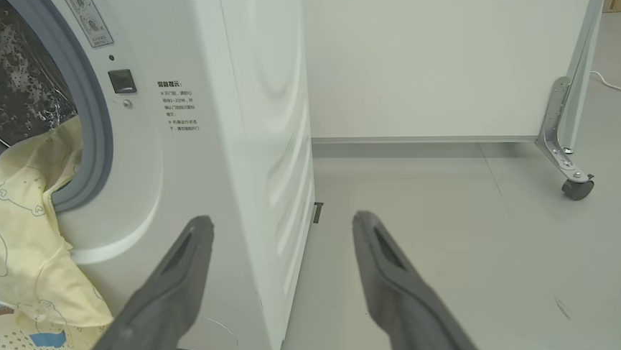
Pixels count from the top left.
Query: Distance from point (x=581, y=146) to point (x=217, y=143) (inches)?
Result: 42.4
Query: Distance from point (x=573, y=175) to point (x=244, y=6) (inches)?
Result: 33.0
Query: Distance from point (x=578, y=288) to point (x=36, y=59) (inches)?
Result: 38.2
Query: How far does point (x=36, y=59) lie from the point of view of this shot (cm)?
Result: 49.2
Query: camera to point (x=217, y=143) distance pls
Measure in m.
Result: 0.318
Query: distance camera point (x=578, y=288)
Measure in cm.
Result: 64.7
